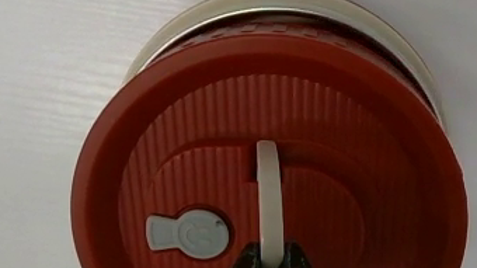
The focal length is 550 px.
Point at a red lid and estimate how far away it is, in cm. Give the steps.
Pixel: (373, 194)
Opposite edges: (75, 178), (464, 188)
Span in pixels = sqrt((464 - 75)^2 + (188 - 178)^2) = 389 px
True span: about 10.6 cm
Depth = focal length * true span / span in pixels = 550 * 10.6 / 389 = 15.0 cm
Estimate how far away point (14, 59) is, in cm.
21.9
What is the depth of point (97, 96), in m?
0.224
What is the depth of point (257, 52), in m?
0.138
